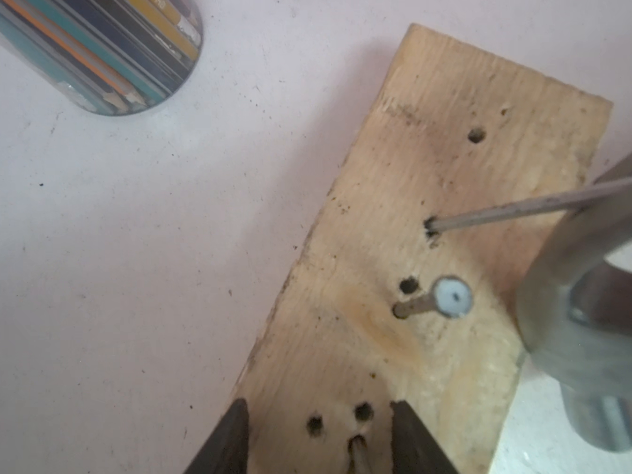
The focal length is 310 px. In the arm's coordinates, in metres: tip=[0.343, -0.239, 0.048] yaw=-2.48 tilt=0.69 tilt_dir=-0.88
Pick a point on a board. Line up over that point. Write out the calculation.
Board: pixel (479, 134)
Spot straight below the gripper: (317, 416)
Error right in the picture ~ 0.059 m
Error up in the picture ~ 0.089 m
Picture right, in the arm's axes = (cos(yaw), sin(yaw)) = (cos(-2.48), sin(-2.48)) = (-0.789, -0.614)
Picture up, in the arm's axes = (-sin(yaw), cos(yaw)) = (0.614, -0.789)
Move = error right * picture right + error up * picture up = 0.059 * (-0.789, -0.614) + 0.089 * (0.614, -0.789) = (0.008, -0.106) m
New position = tip + move = (0.343, -0.239) + (0.008, -0.106) = (0.351, -0.345) m
Distance to move = sqrt(0.008**2 + (-0.106)**2) = 0.106 m
Lined up before moving (within 0.02 m)? 0.106 >= 0.02, so no
